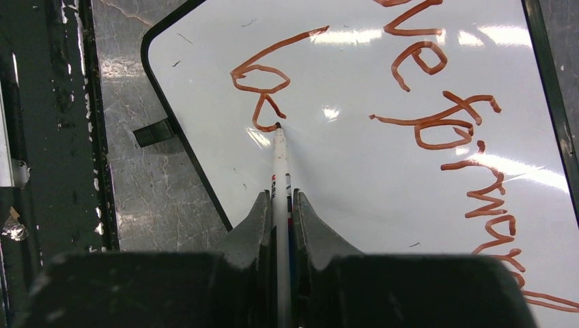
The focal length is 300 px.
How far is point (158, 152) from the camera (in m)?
0.227
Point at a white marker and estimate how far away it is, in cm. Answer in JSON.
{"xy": [280, 179], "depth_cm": 14.7}
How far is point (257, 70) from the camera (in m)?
0.177
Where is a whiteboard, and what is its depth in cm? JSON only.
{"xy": [394, 203], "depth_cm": 17.8}
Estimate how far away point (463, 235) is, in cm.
17.2
